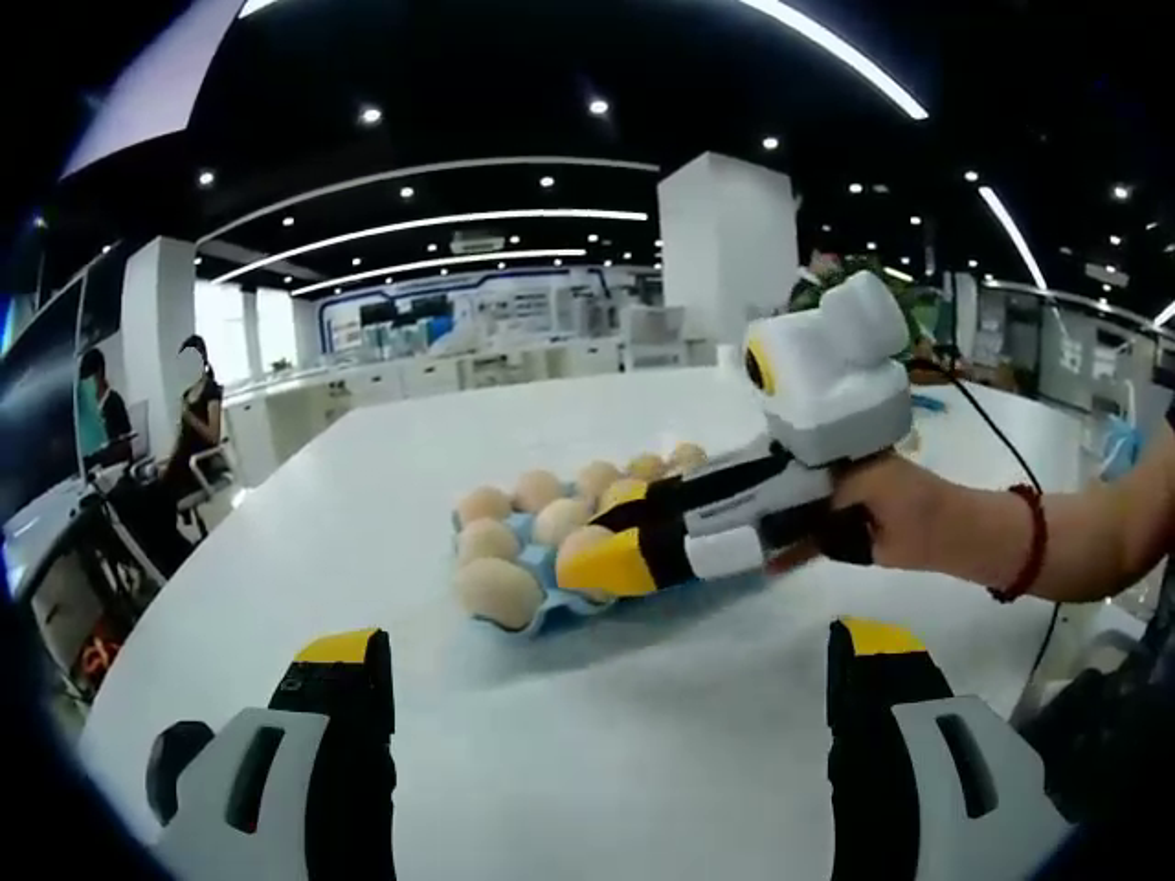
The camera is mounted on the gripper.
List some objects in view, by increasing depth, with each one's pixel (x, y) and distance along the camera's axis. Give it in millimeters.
- brown egg: [505, 593], 190 mm
- brown egg: [586, 536], 205 mm
- brown egg: [487, 536], 229 mm
- brown egg: [562, 516], 246 mm
- brown egg: [625, 489], 267 mm
- brown egg: [485, 501], 277 mm
- brown egg: [535, 490], 293 mm
- brown egg: [597, 476], 300 mm
- brown egg: [645, 467], 319 mm
- brown egg: [685, 457], 337 mm
- white cabinet: [382, 382], 2454 mm
- white cabinet: [419, 377], 2514 mm
- white pillar: [729, 239], 3139 mm
- white pillar: [309, 349], 5212 mm

